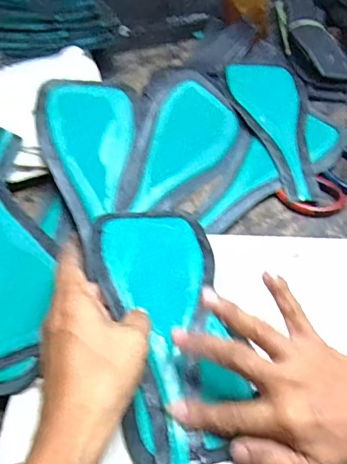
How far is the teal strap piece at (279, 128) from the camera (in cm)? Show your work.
Edge pixels: (251, 63), (317, 201)
Actual span ≈ 17.3 cm
Span in pixels = sqrt((317 - 251)^2 + (201 - 63)^2) = 153 px
Focal length ≈ 450 px
Depth = focal length * actual span / span in pixels = 450 * 17.3 / 153 = 50.9 cm
